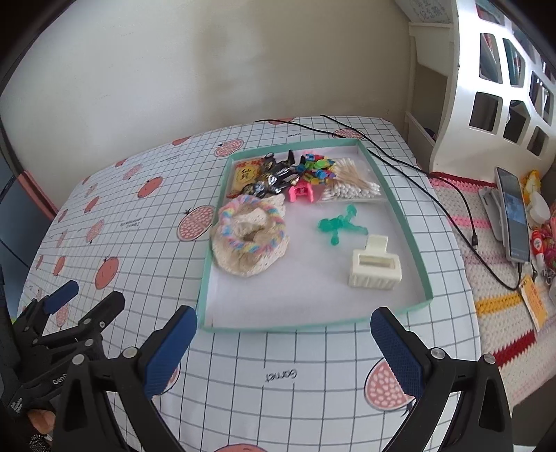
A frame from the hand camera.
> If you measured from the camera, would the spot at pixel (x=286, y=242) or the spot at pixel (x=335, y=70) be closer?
The spot at pixel (x=286, y=242).
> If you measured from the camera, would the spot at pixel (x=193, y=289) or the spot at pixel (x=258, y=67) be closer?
The spot at pixel (x=193, y=289).
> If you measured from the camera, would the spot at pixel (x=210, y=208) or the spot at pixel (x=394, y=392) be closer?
The spot at pixel (x=394, y=392).
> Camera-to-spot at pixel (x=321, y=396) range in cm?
Approx. 15.8 cm.
